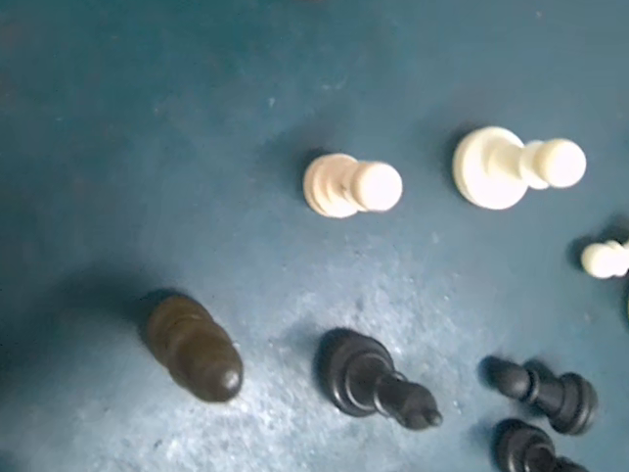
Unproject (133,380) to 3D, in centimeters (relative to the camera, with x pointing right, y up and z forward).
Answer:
(-4.5, -3.3, 15.8)

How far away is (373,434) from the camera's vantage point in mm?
186

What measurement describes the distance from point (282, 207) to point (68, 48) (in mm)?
66

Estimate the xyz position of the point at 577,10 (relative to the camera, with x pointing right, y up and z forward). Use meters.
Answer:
(0.075, 0.063, 0.210)

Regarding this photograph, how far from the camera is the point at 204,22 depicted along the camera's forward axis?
163mm

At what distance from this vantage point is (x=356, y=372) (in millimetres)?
172

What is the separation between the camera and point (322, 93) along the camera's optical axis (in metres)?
0.177

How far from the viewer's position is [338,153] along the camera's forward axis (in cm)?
18.0

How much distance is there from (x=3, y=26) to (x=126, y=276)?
6.4 cm

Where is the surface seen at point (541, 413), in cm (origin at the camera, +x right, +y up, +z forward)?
(5.9, -4.5, 20.7)

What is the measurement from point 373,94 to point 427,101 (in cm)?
1.7

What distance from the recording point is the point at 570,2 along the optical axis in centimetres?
20.9

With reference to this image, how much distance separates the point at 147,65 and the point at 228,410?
0.274 ft

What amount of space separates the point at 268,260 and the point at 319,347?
2.5 cm

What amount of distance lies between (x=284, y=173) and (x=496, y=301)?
70mm

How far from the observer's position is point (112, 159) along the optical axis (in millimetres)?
154

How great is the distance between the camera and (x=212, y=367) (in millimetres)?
129

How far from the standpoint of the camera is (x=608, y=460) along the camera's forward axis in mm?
217
